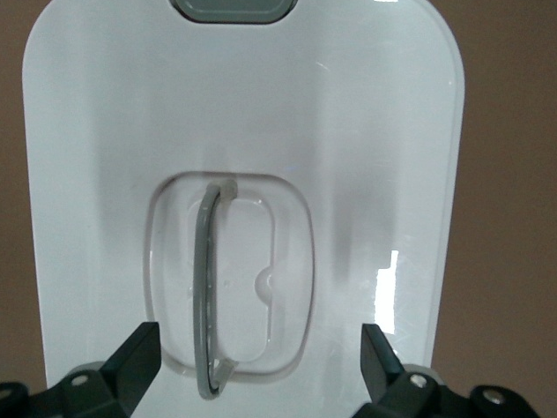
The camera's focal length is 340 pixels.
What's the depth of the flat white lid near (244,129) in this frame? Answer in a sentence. The scene depth at the flat white lid near (244,129) is 179 mm.
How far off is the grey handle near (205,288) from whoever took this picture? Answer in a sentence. The distance from the camera to the grey handle near (205,288) is 172 mm.
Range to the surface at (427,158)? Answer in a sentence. In this image, the depth of the surface at (427,158) is roughly 173 mm.
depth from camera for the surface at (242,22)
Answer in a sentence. The camera is separated from the surface at (242,22) by 169 mm.
